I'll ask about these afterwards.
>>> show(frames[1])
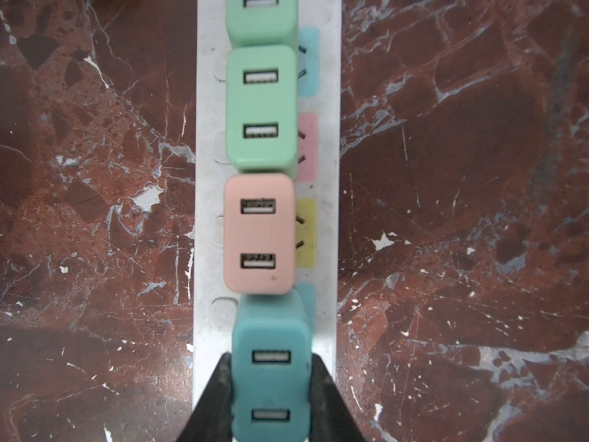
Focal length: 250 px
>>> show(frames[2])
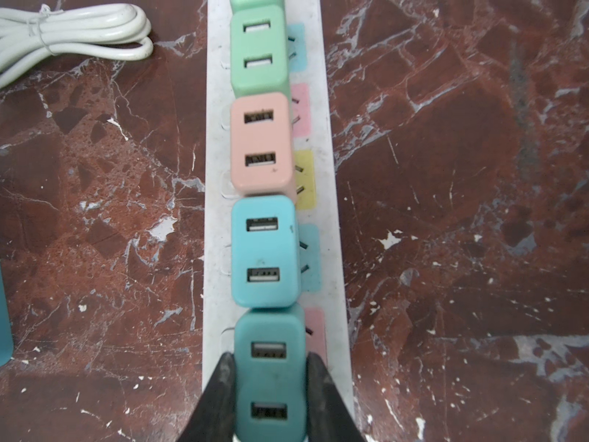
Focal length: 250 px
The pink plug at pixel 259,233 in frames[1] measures 25 mm across.
